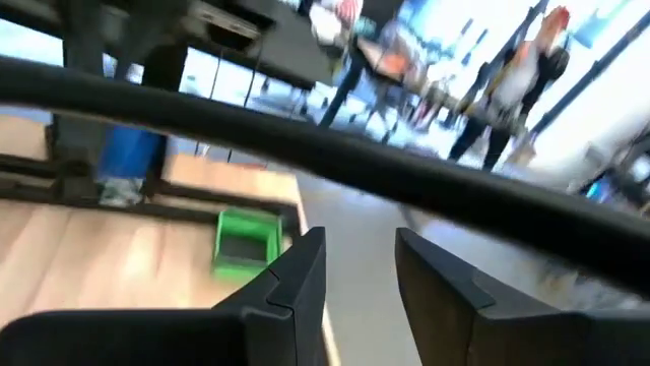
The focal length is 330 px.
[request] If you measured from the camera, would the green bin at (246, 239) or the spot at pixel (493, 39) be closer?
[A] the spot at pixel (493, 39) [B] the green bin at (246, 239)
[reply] B
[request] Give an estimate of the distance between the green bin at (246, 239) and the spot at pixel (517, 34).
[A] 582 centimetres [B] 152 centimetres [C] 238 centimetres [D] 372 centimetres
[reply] D
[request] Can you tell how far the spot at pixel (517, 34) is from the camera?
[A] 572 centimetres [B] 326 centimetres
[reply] B
